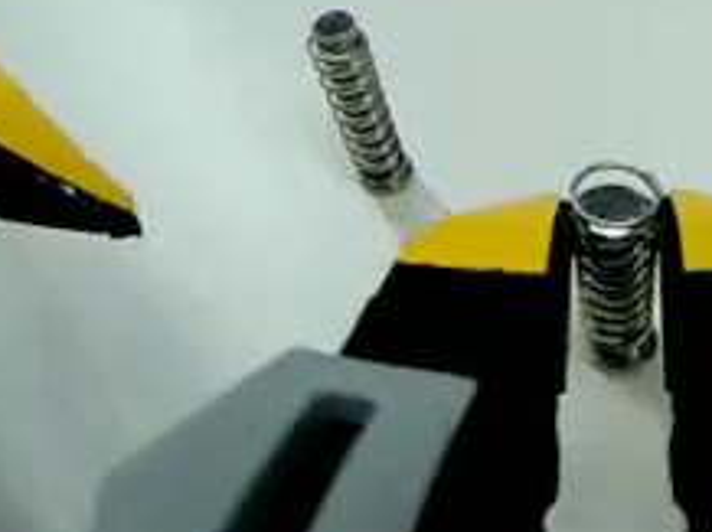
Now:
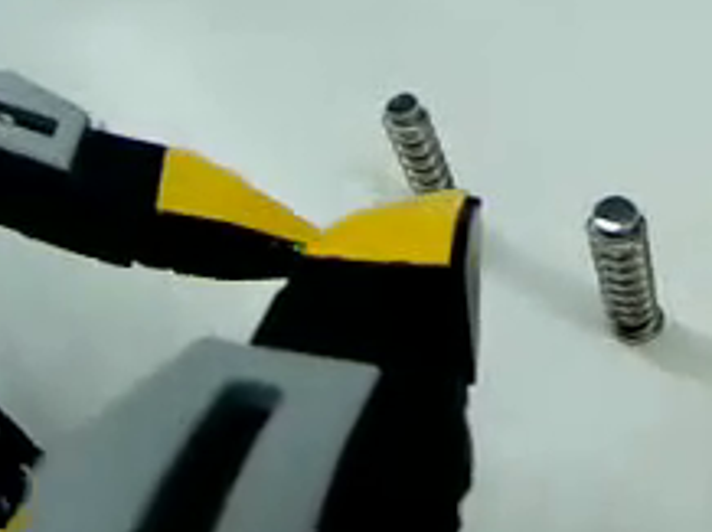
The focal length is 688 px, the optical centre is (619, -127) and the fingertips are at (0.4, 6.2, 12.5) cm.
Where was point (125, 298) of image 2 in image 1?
out of view
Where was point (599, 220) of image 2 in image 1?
[590, 218]
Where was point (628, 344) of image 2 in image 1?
[611, 372]
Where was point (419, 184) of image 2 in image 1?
[352, 131]
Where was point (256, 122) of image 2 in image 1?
[185, 30]
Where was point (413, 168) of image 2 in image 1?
[344, 109]
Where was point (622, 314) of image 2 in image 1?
[602, 333]
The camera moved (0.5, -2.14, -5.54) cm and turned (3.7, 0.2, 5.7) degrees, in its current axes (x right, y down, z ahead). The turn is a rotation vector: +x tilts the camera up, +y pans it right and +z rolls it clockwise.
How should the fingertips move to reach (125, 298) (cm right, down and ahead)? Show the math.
Same point in image 1: out of view, so can't triangulate
Depth by eye ~ 17.4 cm
Right of the camera ~ -19.0 cm
Down from the camera ~ 16.4 cm
Offset = (right, down, depth) - fingertips = (-19.0, 16.4, 17.4) - (0.4, 6.2, 12.5) = (-19.4, 10.2, 4.9) cm
If I closed now, would that point be between the fingertips? no
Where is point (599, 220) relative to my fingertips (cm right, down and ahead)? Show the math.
Same point in image 1: (590, 218)
Lens distortion: too large to triangulate
Depth by eye ~ 15.7 cm
Right of the camera ~ -0.5 cm
Down from the camera ~ 8.7 cm
Offset = (right, down, depth) - fingertips = (-0.5, 8.7, 15.7) - (0.4, 6.2, 12.5) = (-0.9, 2.5, 3.2) cm
If I closed now, would that point be between the fingertips? no
